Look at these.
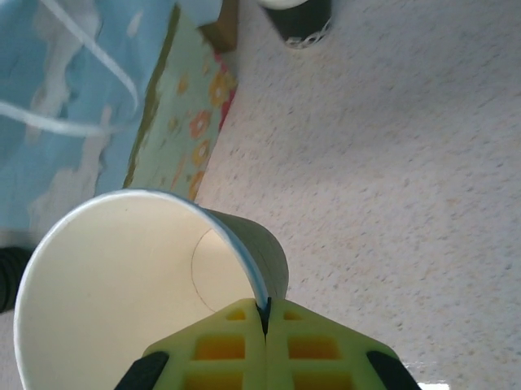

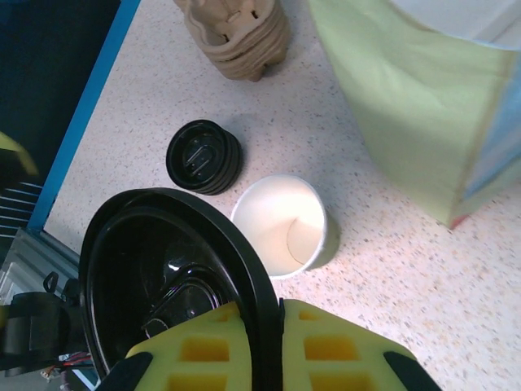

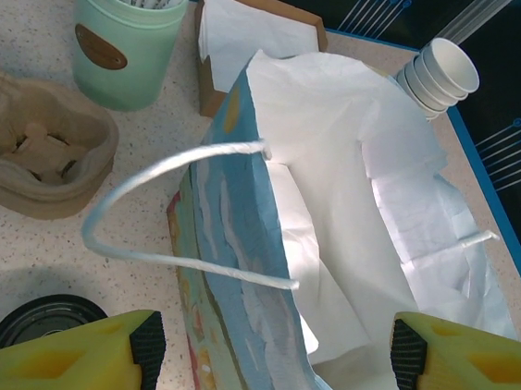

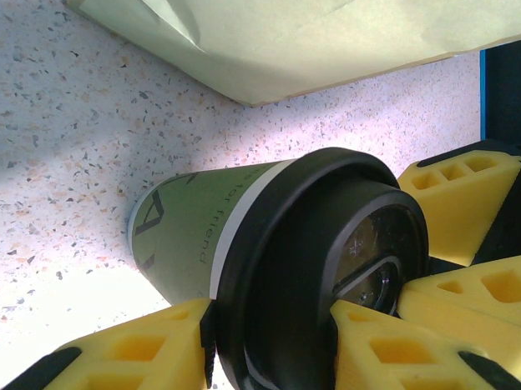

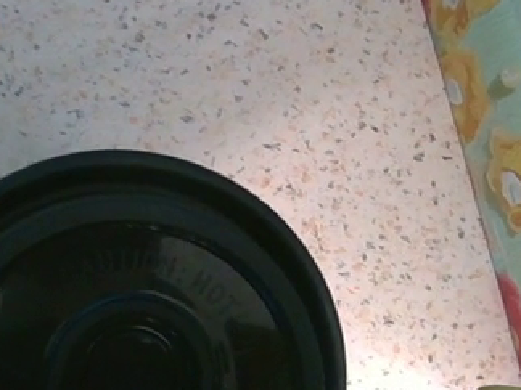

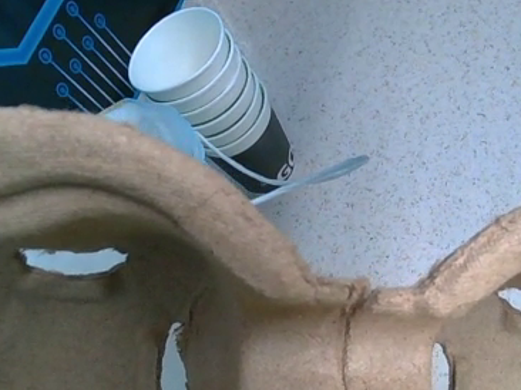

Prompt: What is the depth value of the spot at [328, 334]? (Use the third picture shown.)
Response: By my estimate, the spot at [328, 334] is 29.7 centimetres from the camera.

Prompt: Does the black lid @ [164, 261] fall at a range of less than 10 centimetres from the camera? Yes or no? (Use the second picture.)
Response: No

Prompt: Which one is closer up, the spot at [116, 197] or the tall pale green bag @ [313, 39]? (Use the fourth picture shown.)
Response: When the spot at [116, 197] and the tall pale green bag @ [313, 39] are compared by distance to the camera, the closer is the tall pale green bag @ [313, 39].

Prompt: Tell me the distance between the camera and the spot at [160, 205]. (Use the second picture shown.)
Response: The z-distance from the camera to the spot at [160, 205] is 9.9 centimetres.

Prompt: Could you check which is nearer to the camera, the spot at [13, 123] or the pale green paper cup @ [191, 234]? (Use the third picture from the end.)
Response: Of the spot at [13, 123] and the pale green paper cup @ [191, 234], the lower depth value goes to the pale green paper cup @ [191, 234].

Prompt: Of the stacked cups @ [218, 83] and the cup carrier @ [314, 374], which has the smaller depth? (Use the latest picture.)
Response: Between the cup carrier @ [314, 374] and the stacked cups @ [218, 83], the nearer to the camera turns out to be the cup carrier.

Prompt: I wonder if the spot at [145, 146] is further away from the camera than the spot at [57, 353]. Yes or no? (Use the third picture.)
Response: Yes

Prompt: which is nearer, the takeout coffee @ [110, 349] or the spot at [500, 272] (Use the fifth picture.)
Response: Of the spot at [500, 272] and the takeout coffee @ [110, 349], the one nearer the lens is the takeout coffee @ [110, 349].

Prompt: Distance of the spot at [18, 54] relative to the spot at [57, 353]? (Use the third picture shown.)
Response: The 3D distance between the spot at [57, 353] and the spot at [18, 54] comes to 46.8 centimetres.

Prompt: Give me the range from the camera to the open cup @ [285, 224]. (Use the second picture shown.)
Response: The open cup @ [285, 224] has a depth from the camera of 36.6 centimetres.

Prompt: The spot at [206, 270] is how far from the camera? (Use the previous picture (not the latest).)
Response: The estimated depth of the spot at [206, 270] from the camera is 11.2 centimetres.

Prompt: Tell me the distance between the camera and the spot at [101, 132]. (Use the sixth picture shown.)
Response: The camera sees the spot at [101, 132] at a depth of 6.9 centimetres.

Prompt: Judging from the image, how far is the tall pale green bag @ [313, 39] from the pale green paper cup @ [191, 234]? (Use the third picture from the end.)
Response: Going straight from the tall pale green bag @ [313, 39] to the pale green paper cup @ [191, 234] covers 8.5 centimetres.

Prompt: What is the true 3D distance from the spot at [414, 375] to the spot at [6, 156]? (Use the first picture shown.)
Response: The spot at [414, 375] and the spot at [6, 156] sit about 37.8 centimetres from each other.

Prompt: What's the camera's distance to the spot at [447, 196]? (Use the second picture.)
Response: The spot at [447, 196] is at a depth of 21.2 centimetres.

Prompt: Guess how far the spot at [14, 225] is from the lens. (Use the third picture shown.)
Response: From where the picture was taken, the spot at [14, 225] is about 35.1 centimetres away.

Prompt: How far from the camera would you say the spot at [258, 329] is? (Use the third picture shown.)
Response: The spot at [258, 329] appears at a camera distance of 19.2 centimetres.

